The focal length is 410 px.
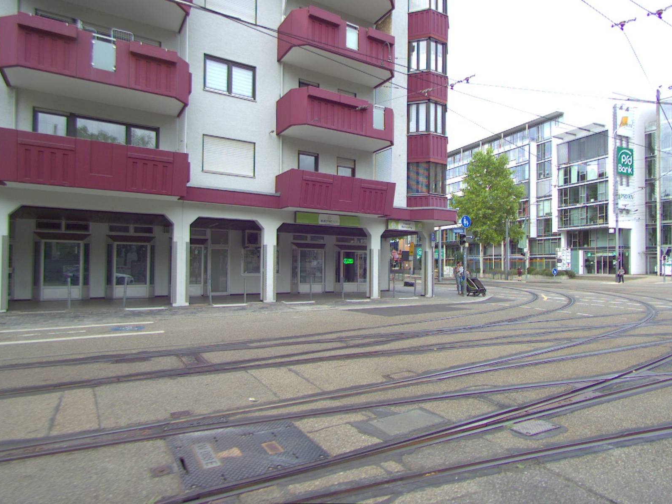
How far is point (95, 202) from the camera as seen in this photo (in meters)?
12.5

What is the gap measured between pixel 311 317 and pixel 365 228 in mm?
8206

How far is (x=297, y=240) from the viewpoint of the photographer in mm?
20464

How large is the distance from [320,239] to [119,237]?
367 inches

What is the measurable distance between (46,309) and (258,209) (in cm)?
728

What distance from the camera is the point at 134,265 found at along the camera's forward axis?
1642 centimetres

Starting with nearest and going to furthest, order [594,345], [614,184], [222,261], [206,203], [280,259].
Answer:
[594,345]
[206,203]
[222,261]
[280,259]
[614,184]

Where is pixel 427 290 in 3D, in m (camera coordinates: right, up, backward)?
(4.33, -1.77, -19.84)

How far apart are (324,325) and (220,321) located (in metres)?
2.47

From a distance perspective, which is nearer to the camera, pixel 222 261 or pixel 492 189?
pixel 222 261

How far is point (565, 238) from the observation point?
223ft

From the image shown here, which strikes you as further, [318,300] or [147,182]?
[318,300]

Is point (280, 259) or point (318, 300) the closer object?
point (318, 300)

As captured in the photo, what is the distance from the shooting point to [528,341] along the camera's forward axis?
763 centimetres

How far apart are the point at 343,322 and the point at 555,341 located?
14.1ft

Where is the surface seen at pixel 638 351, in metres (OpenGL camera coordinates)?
(4.89, -1.55, -6.85)

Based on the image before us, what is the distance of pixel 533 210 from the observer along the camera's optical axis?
73255 mm

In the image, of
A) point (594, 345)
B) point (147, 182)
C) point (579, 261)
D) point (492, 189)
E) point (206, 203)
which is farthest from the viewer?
point (579, 261)

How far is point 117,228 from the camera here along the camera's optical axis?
1633cm

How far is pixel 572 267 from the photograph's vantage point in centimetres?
5887

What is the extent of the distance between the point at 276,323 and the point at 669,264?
66.1 m

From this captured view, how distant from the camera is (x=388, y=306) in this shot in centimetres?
1323

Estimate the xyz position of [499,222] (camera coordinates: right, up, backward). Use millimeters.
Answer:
(19568, 3383, -50222)
